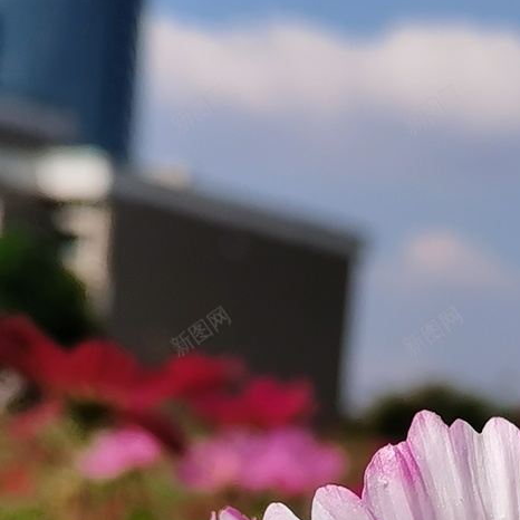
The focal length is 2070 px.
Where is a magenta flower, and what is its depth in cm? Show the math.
Position in the image: (262, 462)
Opposite edges: (180, 465), (344, 460)
Apparent size = sqrt((344 - 180)^2 + (465 - 460)^2) = 164 px
Real size ≈ 6.1 cm
Distance from the camera = focal length * real size / apparent size = 2070 * 6.1 / 164 = 77.0 cm
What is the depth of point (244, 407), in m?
0.77
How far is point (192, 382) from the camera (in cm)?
63.9
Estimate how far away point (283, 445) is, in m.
0.77
